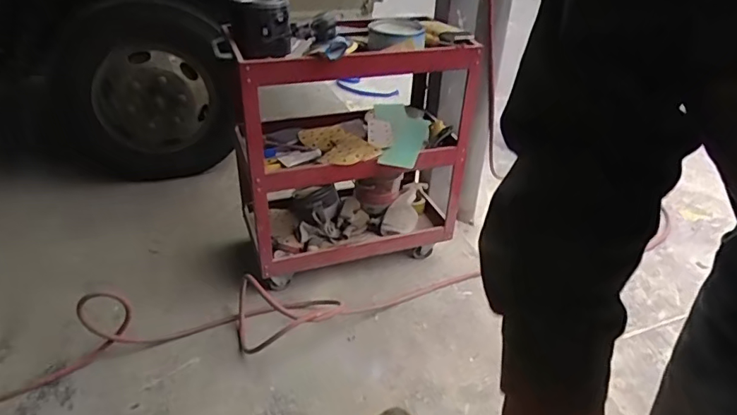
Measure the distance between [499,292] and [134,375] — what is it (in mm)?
1165

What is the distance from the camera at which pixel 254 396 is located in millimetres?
1227

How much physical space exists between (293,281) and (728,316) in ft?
3.840

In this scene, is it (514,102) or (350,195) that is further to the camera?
(350,195)

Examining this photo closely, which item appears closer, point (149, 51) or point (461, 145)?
point (461, 145)

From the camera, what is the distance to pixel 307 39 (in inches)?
49.01

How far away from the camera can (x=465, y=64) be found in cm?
133.9

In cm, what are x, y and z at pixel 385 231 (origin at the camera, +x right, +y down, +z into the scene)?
(5.5, 7.5, 161.8)

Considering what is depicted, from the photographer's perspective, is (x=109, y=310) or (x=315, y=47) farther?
(x=109, y=310)

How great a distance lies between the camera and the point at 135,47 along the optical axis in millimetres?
1640

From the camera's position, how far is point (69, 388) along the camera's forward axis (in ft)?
3.967

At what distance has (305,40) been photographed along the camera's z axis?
4.095 ft

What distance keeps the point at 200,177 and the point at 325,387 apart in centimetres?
108.1

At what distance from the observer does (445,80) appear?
5.400ft

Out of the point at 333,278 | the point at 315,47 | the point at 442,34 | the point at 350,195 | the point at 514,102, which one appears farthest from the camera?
the point at 350,195

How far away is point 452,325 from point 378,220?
39.9 cm

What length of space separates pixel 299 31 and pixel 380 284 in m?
0.810

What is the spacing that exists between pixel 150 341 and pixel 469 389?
830 mm

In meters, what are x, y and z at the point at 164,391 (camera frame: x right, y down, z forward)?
(-0.493, 0.444, 1.227)

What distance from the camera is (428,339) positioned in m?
1.420

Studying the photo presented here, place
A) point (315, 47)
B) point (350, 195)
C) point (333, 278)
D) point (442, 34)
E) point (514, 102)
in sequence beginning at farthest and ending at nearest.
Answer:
1. point (350, 195)
2. point (333, 278)
3. point (442, 34)
4. point (315, 47)
5. point (514, 102)

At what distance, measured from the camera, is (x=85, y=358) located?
1.254 meters

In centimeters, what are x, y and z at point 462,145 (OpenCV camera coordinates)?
(27.7, -18.4, 149.6)
